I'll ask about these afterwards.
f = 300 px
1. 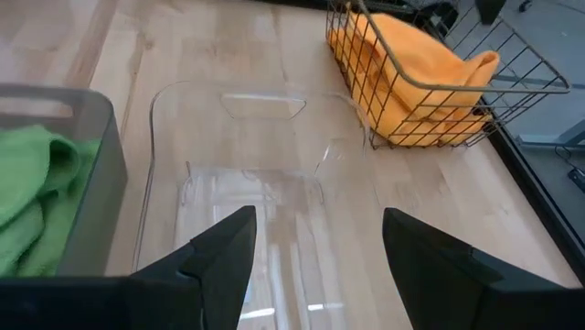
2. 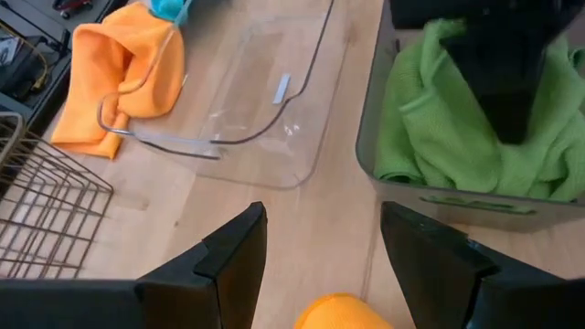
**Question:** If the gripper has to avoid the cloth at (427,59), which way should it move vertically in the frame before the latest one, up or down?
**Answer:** down

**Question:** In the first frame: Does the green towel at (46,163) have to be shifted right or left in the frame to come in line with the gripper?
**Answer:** right

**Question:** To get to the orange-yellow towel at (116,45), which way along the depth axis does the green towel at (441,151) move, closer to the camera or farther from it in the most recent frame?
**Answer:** farther

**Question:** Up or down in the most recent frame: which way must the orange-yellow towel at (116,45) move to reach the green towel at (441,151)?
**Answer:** down

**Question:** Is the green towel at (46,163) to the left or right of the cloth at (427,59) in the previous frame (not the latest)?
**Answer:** left

